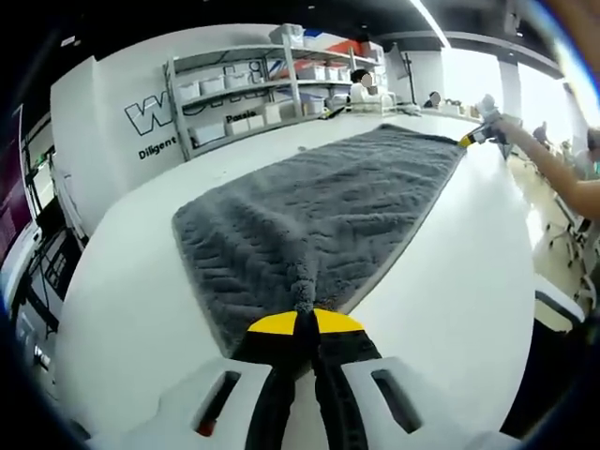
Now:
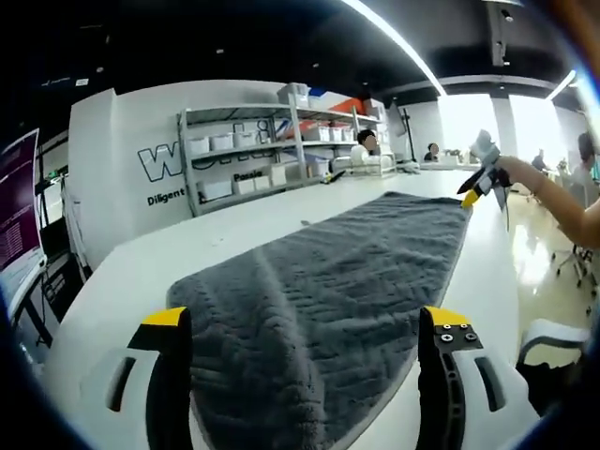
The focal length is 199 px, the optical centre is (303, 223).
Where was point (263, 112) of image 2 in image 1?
[255, 53]
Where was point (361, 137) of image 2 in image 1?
[356, 76]
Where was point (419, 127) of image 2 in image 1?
[420, 73]
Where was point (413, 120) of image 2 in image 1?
[415, 66]
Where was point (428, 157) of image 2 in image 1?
[429, 105]
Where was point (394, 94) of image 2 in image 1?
[394, 39]
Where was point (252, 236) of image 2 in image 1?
[253, 165]
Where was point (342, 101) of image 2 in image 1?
[339, 42]
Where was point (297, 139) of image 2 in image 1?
[292, 78]
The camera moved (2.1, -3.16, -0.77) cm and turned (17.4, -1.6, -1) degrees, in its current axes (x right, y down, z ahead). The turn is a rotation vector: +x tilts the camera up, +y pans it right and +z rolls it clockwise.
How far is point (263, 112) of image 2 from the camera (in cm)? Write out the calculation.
In image 1: (255, 53)
Lens distortion: too large to triangulate
Depth by eye ≈ 253.4 cm
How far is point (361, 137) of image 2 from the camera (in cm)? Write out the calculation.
In image 1: (356, 76)
Lens distortion: too large to triangulate
Depth by eye ≈ 223.4 cm
